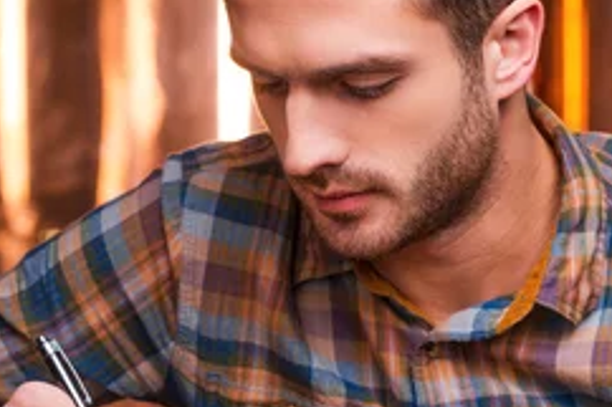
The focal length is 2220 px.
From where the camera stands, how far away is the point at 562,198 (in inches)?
76.1

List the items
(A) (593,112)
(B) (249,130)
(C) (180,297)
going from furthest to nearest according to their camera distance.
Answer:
(A) (593,112) > (B) (249,130) > (C) (180,297)

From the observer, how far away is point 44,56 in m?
4.64

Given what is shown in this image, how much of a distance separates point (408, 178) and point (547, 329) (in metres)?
0.20

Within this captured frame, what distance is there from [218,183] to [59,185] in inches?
101

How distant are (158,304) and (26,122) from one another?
8.41ft

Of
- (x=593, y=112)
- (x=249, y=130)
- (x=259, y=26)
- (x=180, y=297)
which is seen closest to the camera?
(x=259, y=26)

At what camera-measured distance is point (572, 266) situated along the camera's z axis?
189cm

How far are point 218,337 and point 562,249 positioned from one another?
35 centimetres

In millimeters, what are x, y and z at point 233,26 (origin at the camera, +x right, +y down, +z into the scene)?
(-58, -142, 1782)

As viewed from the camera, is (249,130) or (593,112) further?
(593,112)

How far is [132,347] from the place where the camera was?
7.04 ft

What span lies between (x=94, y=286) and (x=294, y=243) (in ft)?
0.72

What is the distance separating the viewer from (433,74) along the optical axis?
1.79m

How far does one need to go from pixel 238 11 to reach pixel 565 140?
0.36m

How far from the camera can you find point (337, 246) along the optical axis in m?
1.79

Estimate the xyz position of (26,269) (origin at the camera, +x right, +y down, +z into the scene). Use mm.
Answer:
(-273, 64, 2164)

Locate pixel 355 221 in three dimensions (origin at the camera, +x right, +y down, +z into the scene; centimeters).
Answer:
(4, 1, 179)

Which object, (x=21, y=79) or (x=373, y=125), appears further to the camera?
(x=21, y=79)

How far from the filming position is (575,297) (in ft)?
6.17

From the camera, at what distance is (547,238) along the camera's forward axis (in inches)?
76.9

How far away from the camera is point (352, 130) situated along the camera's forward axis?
1.76 metres
